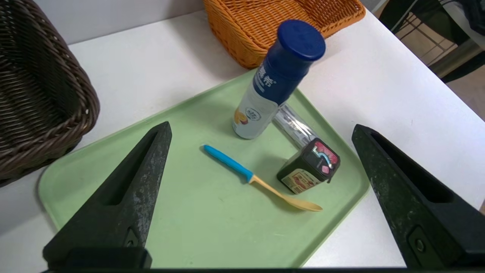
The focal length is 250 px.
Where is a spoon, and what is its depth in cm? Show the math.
Pixel: (304, 205)
Opposite edges: (205, 151), (314, 211)
Span in pixels = sqrt((314 - 205)**2 + (211 - 151)**2) = 124 px
Real span ~ 16.3 cm
Distance = focal length * real span / span in pixels = 250 * 16.3 / 124 = 32.9 cm
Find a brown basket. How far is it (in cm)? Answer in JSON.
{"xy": [243, 31], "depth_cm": 34.1}
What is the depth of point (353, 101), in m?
0.467
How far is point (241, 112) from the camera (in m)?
0.320
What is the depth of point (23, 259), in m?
0.238
